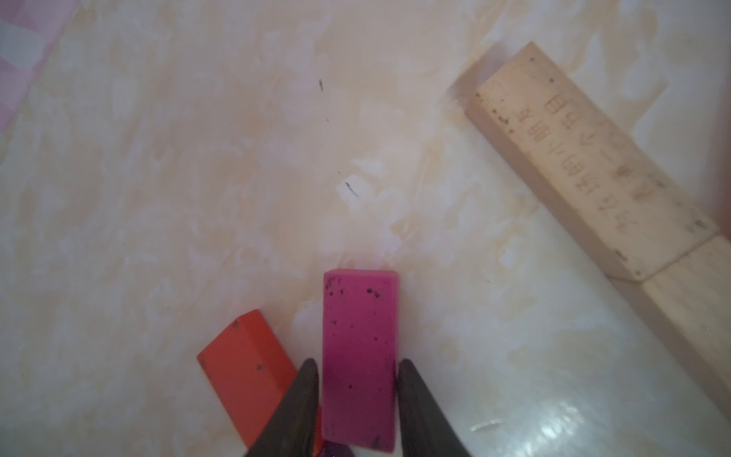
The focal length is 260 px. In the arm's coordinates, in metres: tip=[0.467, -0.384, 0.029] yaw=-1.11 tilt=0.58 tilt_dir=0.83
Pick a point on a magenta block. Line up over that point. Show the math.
Magenta block: pixel (358, 316)
Going straight down, the gripper lands at: (358, 369)
Error right in the image ≈ -0.001 m
Error up in the image ≈ 0.018 m
Image right, in the arm's axes = (cos(yaw), sin(yaw)) = (cos(-1.11), sin(-1.11)) = (0.445, -0.896)
Image up, in the arm's axes = (-sin(yaw), cos(yaw)) = (0.896, 0.445)
Move = error right · image right + error up · image up = -0.001 · (0.445, -0.896) + 0.018 · (0.896, 0.445) = (0.016, 0.009) m
New position = tip + move = (0.467, -0.384) + (0.016, 0.009) = (0.483, -0.375) m
Distance to move = √(0.016² + 0.009²) = 0.018 m
Lined up before moving (within 0.02 m)? 0.018 < 0.02, so yes
